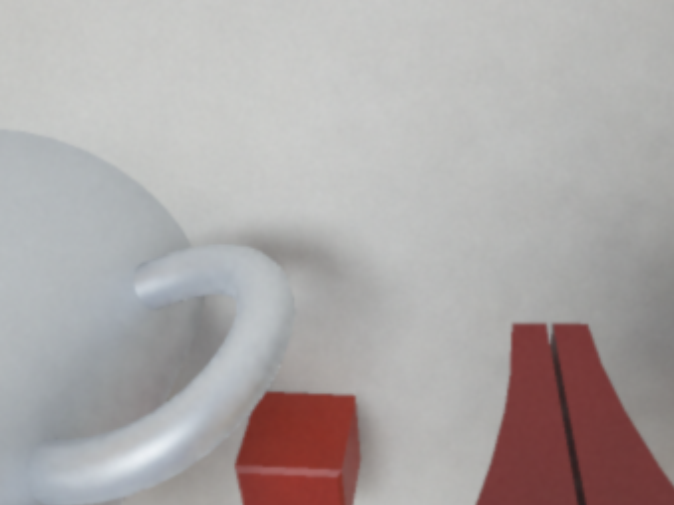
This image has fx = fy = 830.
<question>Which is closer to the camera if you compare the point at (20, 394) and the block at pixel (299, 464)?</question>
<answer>The point at (20, 394), by the look of it.</answer>
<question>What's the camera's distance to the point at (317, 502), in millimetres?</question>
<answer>203 millimetres or so.</answer>
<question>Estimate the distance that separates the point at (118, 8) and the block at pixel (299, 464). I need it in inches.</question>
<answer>Roughly 4.2 inches.</answer>
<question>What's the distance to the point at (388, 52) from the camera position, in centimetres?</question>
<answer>About 15.6 centimetres from the camera.</answer>
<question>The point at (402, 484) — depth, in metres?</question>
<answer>It's about 0.235 metres away.</answer>
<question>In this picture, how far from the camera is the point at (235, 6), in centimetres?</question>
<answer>It's about 15.6 centimetres away.</answer>
